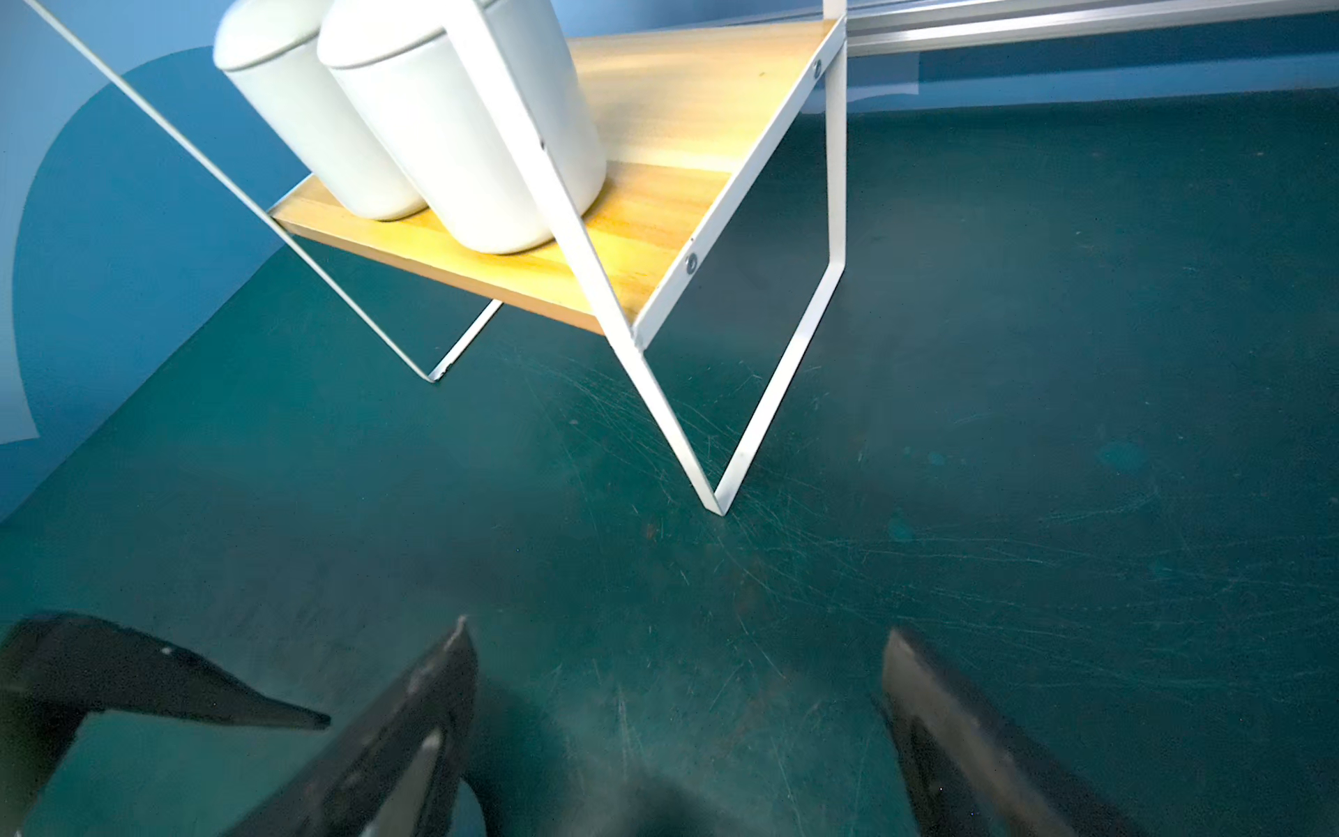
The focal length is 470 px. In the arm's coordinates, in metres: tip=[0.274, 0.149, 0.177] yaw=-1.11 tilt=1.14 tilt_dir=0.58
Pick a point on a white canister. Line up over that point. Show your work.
White canister: pixel (388, 54)
Spot straight below the gripper: (755, 738)
Error right in the picture ~ -0.070 m
Error up in the picture ~ 0.143 m
Picture right, in the arm's axes = (cos(yaw), sin(yaw)) = (cos(-1.11), sin(-1.11)) = (0.445, -0.896)
Picture up, in the arm's axes = (-sin(yaw), cos(yaw)) = (0.896, 0.445)
Move = error right * picture right + error up * picture up = -0.070 * (0.445, -0.896) + 0.143 * (0.896, 0.445) = (0.097, 0.126) m
Target = tip + move = (0.274, 0.149) + (0.097, 0.126) = (0.371, 0.275) m
Distance to move = sqrt(0.097**2 + 0.126**2) = 0.159 m
Lined up before the move (within 0.02 m)? 0.159 >= 0.02, so no
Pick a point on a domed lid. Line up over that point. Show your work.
Domed lid: pixel (262, 27)
Spot straight below the gripper: (755, 738)
Error right in the picture ~ -0.149 m
Error up in the picture ~ 0.204 m
Picture right, in the arm's axes = (cos(yaw), sin(yaw)) = (cos(-1.11), sin(-1.11)) = (0.445, -0.896)
Picture up, in the arm's axes = (-sin(yaw), cos(yaw)) = (0.896, 0.445)
Move = error right * picture right + error up * picture up = -0.149 * (0.445, -0.896) + 0.204 * (0.896, 0.445) = (0.116, 0.224) m
Target = tip + move = (0.274, 0.149) + (0.116, 0.224) = (0.390, 0.373) m
Distance to move = sqrt(0.116**2 + 0.224**2) = 0.252 m
Lined up before the move (within 0.02 m)? 0.252 >= 0.02, so no
